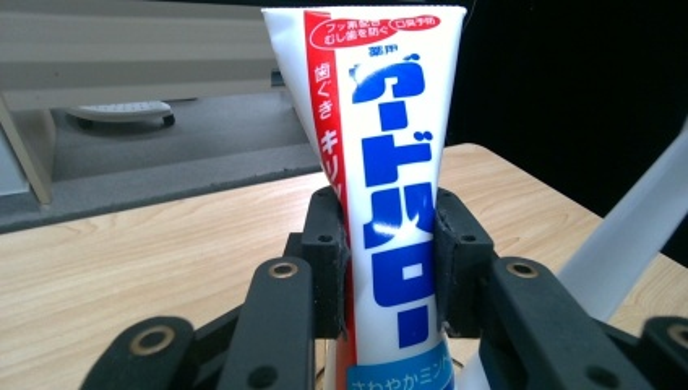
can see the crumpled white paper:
No
